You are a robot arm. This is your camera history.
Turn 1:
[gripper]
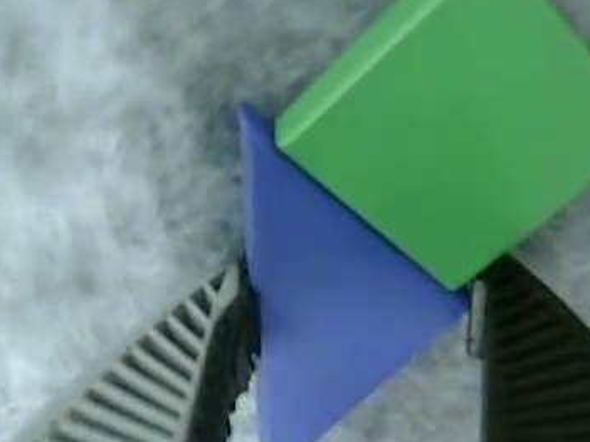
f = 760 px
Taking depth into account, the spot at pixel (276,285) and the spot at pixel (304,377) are 2cm apart.
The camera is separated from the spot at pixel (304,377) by 12cm.
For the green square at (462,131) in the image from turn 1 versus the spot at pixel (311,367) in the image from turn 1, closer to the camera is the green square at (462,131) in the image from turn 1.
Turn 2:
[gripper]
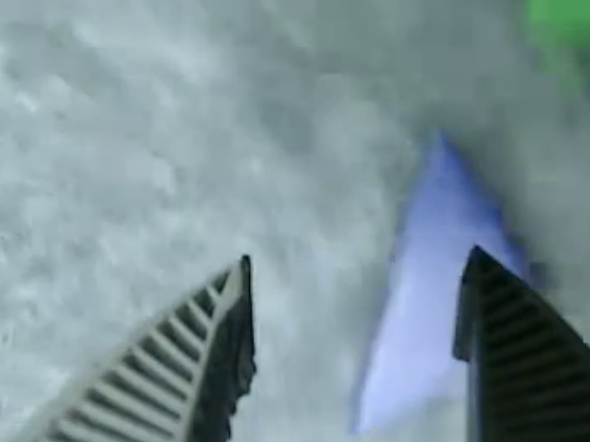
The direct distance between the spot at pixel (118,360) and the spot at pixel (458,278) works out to 7cm.
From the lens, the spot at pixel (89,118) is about 15cm away.
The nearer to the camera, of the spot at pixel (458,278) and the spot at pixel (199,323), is the spot at pixel (199,323).
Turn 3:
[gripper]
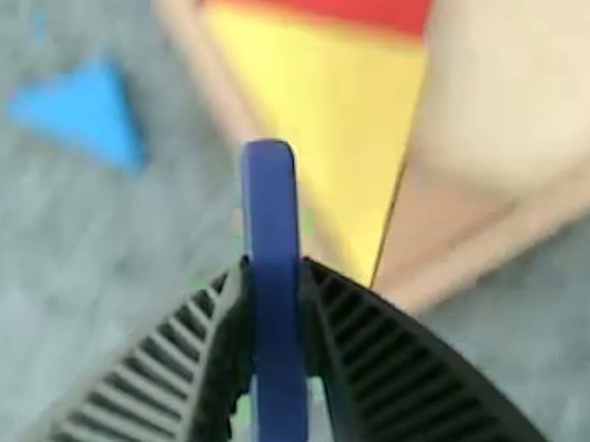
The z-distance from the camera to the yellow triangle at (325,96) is 21cm.
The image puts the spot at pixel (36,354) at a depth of 23cm.
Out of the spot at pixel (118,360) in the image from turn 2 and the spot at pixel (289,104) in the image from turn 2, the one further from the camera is the spot at pixel (289,104) in the image from turn 2.
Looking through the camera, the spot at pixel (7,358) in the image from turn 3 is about 24cm away.
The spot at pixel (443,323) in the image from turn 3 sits 21cm from the camera.
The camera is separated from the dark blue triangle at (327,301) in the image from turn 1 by 11cm.
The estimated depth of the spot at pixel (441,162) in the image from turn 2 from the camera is 14cm.
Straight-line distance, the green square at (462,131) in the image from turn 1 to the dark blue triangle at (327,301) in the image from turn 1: 3cm.
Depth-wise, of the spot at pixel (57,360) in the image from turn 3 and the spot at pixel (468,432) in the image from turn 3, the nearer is the spot at pixel (468,432) in the image from turn 3.
